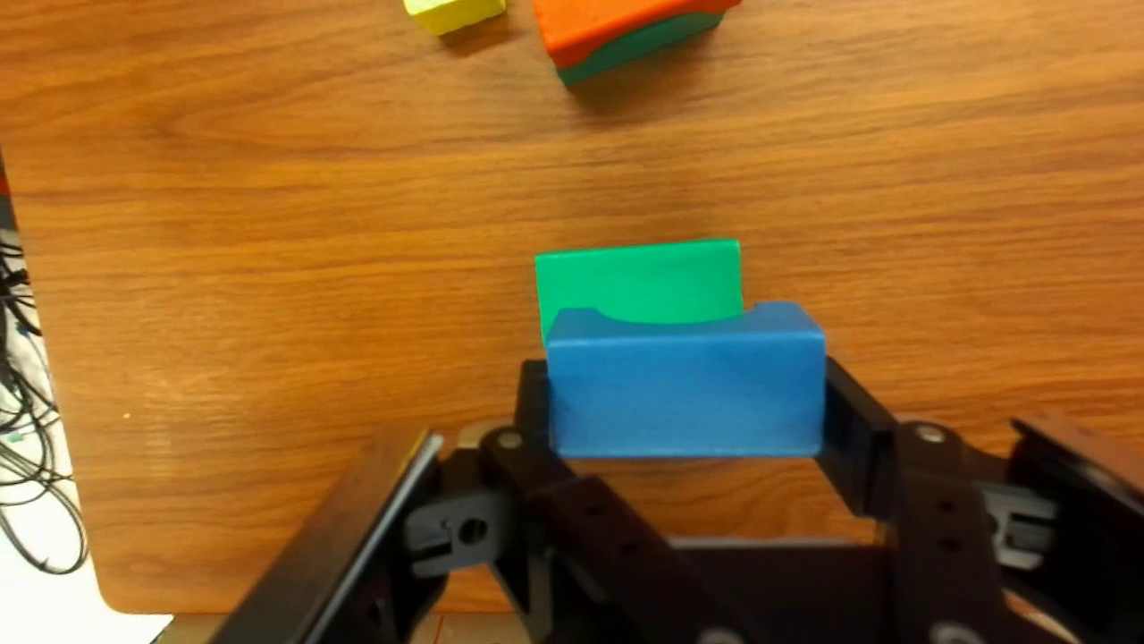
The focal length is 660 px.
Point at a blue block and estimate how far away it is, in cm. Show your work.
Location: (668, 390)
Endpoints: (550, 380), (825, 379)
Span in pixels = √((825 - 550)² + (380 - 379)²) = 275 px
Actual span ≈ 6.2 cm
Depth = focal length · actual span / span in pixels = 660 · 6.2 / 275 = 14.9 cm
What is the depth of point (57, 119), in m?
0.272
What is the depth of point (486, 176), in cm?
25.7
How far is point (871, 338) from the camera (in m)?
0.252
